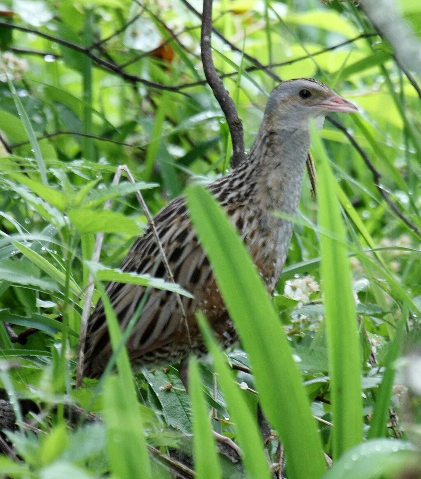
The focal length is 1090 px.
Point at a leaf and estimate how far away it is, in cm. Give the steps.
Location: (340, 312)
Endpoints: (313, 127), (352, 446)
Span in the image = sqrt((352 - 313)**2 + (446 - 127)**2) = 321 px
Real span ~ 15.5 cm
Depth = focal length * real span / span in the image = 1090 * 15.5 / 321 = 52.6 cm
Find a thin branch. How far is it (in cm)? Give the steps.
Location: (280, 63)
Endpoints: (179, 87), (377, 34)
Span in the image = sqrt((377 - 179)**2 + (87 - 34)**2) = 205 px
Real span ~ 15.5 cm
Depth = focal length * real span / span in the image = 1090 * 15.5 / 205 = 82.4 cm
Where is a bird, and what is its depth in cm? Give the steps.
Location: (189, 255)
Endpoints: (95, 377), (330, 90)
Span in the image = sqrt((330 - 95)**2 + (377 - 90)**2) = 371 px
Real span ~ 23.5 cm
Depth = focal length * real span / span in the image = 1090 * 23.5 / 371 = 69.0 cm
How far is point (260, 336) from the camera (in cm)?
50.0
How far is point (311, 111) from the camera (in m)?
0.72
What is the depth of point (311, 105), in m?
0.73
